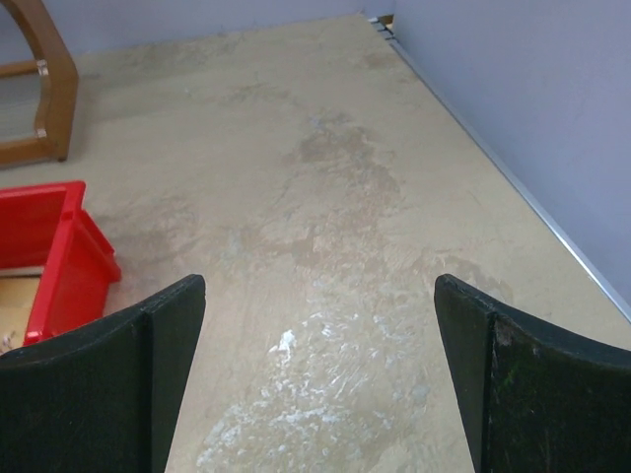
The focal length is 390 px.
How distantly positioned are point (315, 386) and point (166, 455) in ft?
0.512

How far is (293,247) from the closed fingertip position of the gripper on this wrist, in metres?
0.182

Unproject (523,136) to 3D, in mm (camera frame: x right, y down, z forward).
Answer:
(212, -111, 404)

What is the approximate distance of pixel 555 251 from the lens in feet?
1.083

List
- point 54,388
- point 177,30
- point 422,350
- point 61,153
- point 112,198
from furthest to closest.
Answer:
1. point 177,30
2. point 61,153
3. point 112,198
4. point 422,350
5. point 54,388

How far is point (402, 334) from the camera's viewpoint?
0.929 feet

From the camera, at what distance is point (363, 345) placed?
0.277m

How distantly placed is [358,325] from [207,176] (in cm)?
21.2

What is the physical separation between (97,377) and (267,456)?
0.187 meters

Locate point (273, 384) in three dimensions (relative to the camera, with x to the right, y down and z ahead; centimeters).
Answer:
(-3.3, 9.6, 26.0)

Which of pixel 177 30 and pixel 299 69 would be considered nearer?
pixel 299 69

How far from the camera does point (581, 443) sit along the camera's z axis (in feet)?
0.223

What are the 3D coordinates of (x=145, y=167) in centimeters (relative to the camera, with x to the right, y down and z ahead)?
(-18.0, -7.6, 39.2)

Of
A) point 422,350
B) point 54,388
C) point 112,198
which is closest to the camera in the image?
point 54,388

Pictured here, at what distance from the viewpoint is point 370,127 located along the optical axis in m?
0.432

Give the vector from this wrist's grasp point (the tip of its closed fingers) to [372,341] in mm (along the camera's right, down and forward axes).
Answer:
(37, 56, 130)

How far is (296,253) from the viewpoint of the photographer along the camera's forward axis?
32.6 cm

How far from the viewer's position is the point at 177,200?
0.364 meters

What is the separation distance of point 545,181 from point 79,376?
1.401 ft

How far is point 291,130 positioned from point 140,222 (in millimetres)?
185

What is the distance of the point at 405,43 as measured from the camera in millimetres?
598

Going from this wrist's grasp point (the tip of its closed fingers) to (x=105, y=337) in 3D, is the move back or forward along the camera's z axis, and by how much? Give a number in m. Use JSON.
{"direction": "back", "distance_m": 0.063}

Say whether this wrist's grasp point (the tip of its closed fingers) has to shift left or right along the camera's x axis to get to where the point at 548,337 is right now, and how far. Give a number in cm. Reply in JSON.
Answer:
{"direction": "right", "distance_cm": 5.1}

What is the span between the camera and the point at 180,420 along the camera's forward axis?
0.809 ft

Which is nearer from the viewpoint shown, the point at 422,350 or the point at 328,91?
the point at 422,350

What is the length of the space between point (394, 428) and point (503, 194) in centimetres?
24.3
